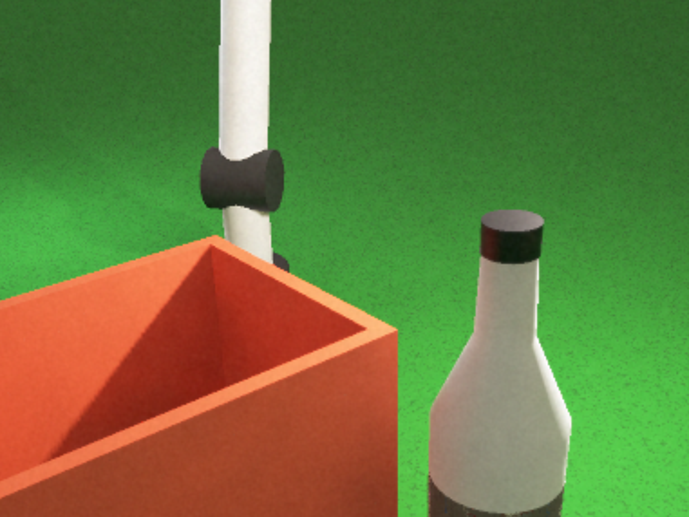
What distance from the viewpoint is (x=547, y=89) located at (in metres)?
1.972

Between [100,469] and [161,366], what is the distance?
238 mm

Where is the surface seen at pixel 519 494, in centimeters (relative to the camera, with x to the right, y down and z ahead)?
(9.2, 12.4, 45.3)

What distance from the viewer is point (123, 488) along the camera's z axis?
410 millimetres

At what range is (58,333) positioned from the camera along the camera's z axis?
57.3 cm

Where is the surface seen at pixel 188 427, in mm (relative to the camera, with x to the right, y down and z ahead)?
(-77, 84, 425)

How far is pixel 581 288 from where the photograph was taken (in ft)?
3.441

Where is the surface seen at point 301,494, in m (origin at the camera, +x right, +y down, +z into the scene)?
(-0.025, 0.136, 0.492)

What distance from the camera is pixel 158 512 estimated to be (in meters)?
0.428

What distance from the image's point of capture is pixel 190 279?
0.629m

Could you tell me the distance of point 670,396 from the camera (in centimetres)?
82.9

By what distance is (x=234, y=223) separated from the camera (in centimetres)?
101.0

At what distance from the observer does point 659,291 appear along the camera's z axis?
1.034 m
